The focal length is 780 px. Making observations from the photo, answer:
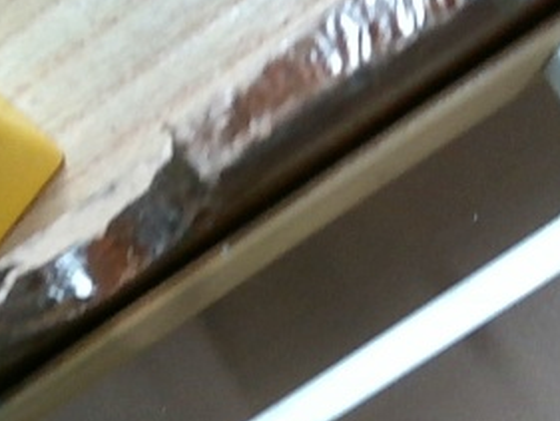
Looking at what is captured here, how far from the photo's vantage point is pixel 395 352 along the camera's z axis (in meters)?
0.125

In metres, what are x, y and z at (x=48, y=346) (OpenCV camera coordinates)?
(-0.036, 0.021, 0.120)

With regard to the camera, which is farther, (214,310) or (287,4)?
(214,310)

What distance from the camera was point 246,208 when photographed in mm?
117

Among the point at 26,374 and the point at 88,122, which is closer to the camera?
the point at 26,374

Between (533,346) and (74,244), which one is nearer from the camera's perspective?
(74,244)

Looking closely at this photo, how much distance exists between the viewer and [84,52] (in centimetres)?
17.9

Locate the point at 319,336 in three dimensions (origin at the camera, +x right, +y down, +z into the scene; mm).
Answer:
(14, 45, 273)

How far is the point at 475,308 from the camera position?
12.4 cm

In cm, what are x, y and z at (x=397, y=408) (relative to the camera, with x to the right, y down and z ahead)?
(4.1, 6.9, 26.2)

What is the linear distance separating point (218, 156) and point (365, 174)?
0.039 metres

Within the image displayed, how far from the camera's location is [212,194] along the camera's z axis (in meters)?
0.105

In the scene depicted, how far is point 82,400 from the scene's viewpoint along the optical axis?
0.288m

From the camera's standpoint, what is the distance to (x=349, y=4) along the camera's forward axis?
10.0cm

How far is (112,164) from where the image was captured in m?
0.173

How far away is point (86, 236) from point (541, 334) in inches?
7.34

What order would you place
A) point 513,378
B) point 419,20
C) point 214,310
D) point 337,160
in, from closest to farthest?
point 419,20, point 337,160, point 513,378, point 214,310

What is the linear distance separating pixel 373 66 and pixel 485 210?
181 mm

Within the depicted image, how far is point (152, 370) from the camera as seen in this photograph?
0.283m

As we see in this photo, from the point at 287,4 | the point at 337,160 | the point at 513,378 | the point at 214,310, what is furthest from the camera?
the point at 214,310

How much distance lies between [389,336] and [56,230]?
5.7 cm

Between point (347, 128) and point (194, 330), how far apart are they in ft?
0.602
